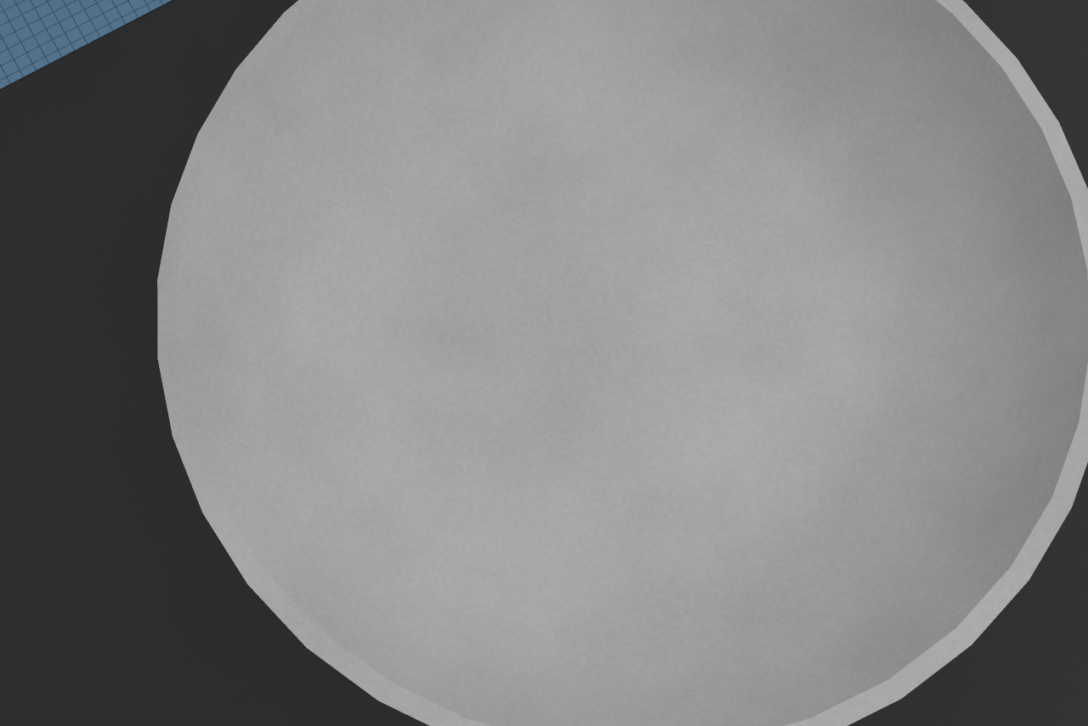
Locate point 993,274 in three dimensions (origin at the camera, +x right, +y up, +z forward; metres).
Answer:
(0.072, 0.014, 0.206)

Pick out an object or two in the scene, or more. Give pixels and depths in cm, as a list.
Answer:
- bowl (631, 349): 21.6 cm

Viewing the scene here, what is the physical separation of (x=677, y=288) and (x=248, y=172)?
7.3 centimetres

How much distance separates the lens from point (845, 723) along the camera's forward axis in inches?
6.92

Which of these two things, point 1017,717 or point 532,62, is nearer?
point 1017,717

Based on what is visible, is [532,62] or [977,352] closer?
[977,352]

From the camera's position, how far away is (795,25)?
22.1 cm

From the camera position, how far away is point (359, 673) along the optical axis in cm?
17.9

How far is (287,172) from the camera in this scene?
213 mm

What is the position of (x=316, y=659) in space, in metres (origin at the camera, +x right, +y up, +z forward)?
(-0.036, -0.047, 0.207)

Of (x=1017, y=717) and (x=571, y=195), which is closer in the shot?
(x=1017, y=717)

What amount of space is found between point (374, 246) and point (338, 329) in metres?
0.016

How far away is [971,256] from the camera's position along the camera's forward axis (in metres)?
0.209

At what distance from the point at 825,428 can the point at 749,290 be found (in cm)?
2.7

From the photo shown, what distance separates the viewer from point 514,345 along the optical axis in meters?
0.217

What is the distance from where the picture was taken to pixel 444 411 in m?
0.214

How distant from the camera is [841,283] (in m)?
0.219

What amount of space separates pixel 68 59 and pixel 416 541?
0.375 feet
